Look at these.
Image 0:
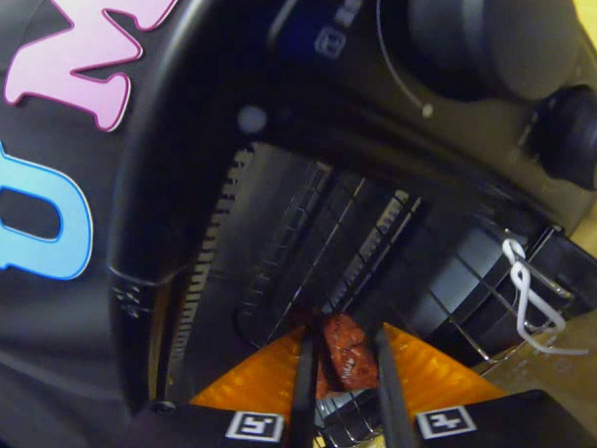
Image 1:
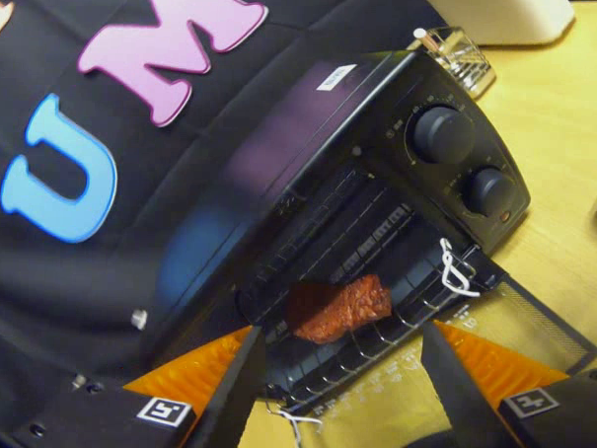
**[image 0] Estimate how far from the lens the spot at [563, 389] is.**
Roughly 4.2 in.

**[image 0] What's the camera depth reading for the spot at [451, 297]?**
That's 7.4 in.

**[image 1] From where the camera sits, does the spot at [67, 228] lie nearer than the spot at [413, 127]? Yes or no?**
No

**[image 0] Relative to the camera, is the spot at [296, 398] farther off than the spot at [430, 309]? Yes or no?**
No

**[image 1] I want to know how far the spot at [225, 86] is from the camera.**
About 23.6 in.

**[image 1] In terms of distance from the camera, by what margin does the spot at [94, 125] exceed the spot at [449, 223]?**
Around 14.4 in, I think.

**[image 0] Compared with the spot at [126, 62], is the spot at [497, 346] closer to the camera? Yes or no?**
Yes

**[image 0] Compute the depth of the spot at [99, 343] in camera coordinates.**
Approximately 27.2 in.

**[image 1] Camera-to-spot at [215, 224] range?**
The spot at [215, 224] sits about 9.1 in away.

